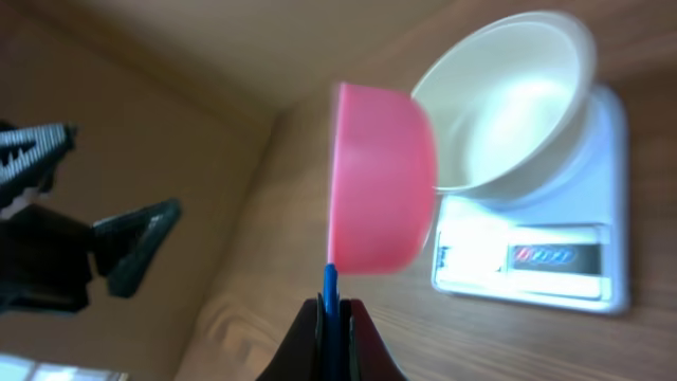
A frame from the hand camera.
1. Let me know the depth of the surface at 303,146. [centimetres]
81.0 centimetres
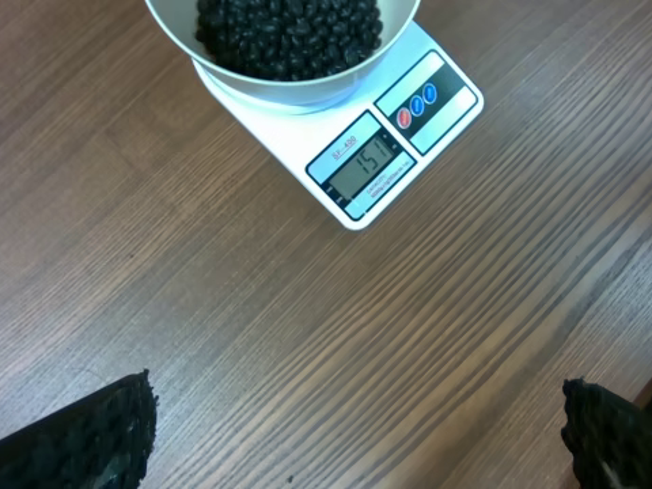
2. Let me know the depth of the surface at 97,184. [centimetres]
34.6 centimetres
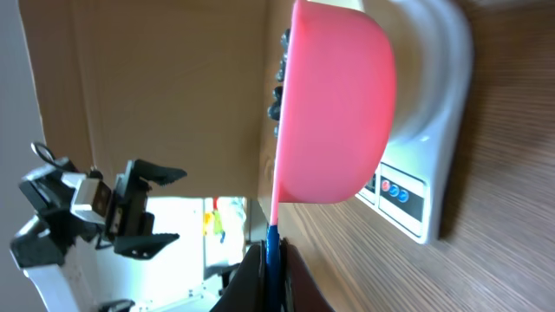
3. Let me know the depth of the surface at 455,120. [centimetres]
21.9 centimetres
